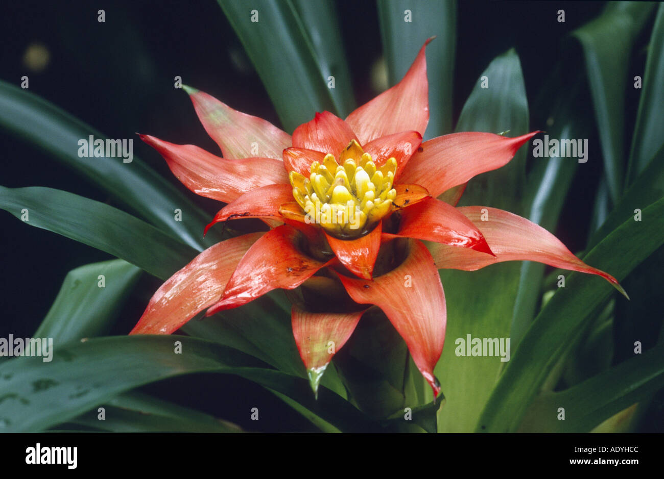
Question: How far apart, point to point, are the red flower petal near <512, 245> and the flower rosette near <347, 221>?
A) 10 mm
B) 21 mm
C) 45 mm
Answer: C)

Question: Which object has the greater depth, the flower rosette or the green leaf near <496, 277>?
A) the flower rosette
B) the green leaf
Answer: B)

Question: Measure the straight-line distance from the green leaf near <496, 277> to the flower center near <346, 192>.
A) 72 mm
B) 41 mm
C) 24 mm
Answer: A)

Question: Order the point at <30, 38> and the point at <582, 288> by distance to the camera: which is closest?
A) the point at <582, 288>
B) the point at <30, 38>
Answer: A)

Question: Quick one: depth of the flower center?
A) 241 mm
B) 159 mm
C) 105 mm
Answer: B)

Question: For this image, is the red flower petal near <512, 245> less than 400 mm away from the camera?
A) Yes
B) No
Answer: A)

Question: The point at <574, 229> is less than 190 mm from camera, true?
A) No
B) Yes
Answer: A)

